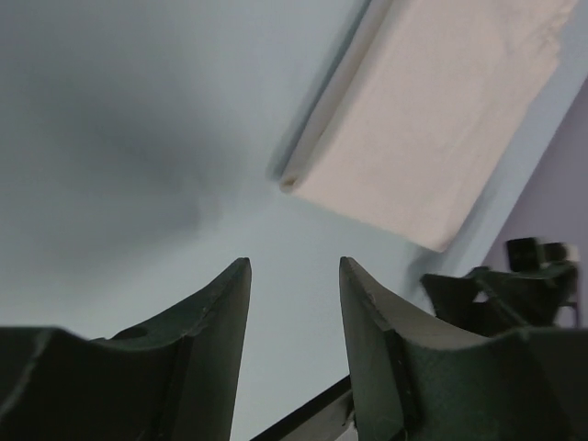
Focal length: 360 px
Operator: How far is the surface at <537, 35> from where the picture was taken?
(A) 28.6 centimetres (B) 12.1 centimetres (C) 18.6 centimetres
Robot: A
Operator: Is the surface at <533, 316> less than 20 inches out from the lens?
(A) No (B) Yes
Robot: B
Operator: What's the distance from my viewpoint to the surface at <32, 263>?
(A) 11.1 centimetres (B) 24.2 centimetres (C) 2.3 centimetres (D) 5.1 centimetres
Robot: A
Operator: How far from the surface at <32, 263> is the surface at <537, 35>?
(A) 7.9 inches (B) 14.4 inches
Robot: B
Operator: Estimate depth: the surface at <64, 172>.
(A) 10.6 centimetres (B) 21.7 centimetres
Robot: A
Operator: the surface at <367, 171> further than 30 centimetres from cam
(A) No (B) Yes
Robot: A
